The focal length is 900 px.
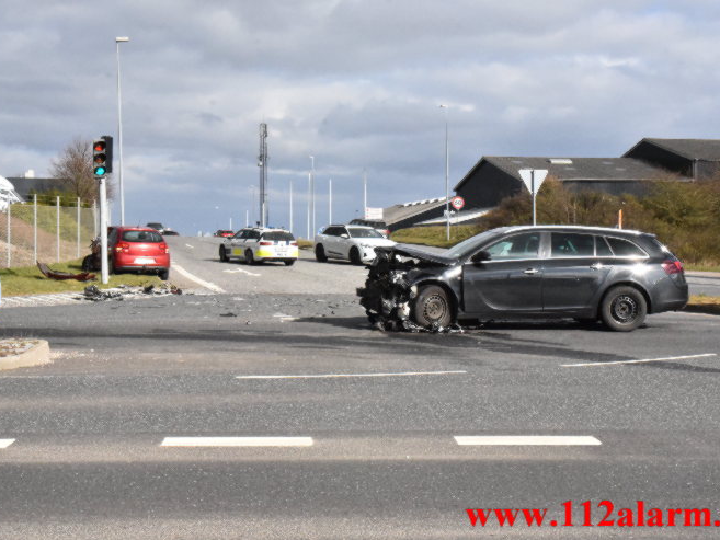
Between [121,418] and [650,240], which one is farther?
[650,240]

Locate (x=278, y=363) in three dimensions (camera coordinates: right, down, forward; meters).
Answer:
(-0.93, 1.06, 10.31)

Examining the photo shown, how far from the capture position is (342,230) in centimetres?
3776

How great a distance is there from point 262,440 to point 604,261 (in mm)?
8996

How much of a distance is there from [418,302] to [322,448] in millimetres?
7409

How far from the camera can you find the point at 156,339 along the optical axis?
41.6 ft

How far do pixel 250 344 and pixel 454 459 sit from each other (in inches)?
268

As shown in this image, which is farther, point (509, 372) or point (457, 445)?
point (509, 372)

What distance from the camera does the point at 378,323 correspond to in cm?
1367

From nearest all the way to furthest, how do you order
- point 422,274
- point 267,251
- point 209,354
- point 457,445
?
point 457,445 → point 209,354 → point 422,274 → point 267,251

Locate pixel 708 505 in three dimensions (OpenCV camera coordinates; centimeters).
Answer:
(182, 123, 467)

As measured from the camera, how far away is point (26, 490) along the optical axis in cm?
494

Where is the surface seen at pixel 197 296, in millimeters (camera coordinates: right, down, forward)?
(-3723, 604, 20739)

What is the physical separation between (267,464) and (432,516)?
1372 mm

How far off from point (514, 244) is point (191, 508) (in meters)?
9.80

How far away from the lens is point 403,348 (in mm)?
11595

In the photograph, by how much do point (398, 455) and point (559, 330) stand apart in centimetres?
869

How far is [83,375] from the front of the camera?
367 inches

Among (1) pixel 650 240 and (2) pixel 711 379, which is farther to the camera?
(1) pixel 650 240

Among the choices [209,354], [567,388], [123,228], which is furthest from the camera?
[123,228]

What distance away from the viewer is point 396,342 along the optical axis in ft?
40.4

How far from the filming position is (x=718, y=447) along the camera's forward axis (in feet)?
19.6

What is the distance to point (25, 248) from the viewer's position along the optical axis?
40108 mm
